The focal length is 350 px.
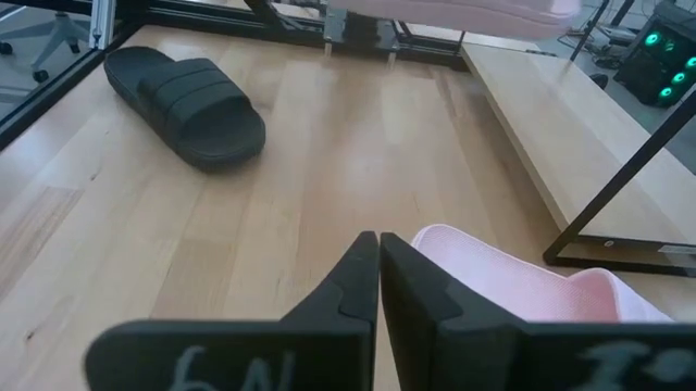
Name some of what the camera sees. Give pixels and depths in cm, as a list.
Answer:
- black slide (187,102): 33.5 cm

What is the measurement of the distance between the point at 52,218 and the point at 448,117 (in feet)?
1.457

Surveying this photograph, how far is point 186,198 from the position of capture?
0.316 metres

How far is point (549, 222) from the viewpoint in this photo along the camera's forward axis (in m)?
0.368

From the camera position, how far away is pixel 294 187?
1.135 feet

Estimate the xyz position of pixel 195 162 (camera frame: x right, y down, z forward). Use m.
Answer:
(-0.146, -0.027, 0.334)

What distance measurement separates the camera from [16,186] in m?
0.296

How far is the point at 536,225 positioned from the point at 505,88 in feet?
0.716

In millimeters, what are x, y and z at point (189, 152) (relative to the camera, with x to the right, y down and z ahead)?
(-149, -36, 328)

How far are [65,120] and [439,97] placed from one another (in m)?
0.462

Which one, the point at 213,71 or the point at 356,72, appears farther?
the point at 356,72

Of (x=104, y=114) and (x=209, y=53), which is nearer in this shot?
(x=104, y=114)

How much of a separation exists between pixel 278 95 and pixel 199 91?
13.5 centimetres

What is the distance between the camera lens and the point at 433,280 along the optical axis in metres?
0.075

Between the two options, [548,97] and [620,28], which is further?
[620,28]

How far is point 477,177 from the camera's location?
40.3 cm

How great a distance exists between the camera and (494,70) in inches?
20.84

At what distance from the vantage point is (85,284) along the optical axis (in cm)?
24.7
